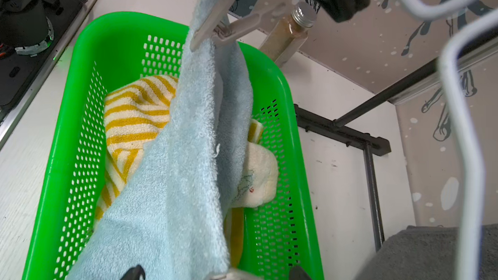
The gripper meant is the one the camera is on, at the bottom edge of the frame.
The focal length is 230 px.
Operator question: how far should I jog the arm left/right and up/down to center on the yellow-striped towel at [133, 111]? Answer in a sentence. The horizontal and vertical correction to target the yellow-striped towel at [133, 111] is 9.1 cm to the left and 0.5 cm up.
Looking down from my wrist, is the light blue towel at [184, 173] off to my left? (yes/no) Yes.
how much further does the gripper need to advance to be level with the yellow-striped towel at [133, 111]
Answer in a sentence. In the gripper's forward direction, the gap from the tips to the yellow-striped towel at [133, 111] measures 17.7 cm.
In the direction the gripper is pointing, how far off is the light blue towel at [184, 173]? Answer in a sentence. The remaining forward travel before the fingers are even with the light blue towel at [184, 173] is 7.8 cm.
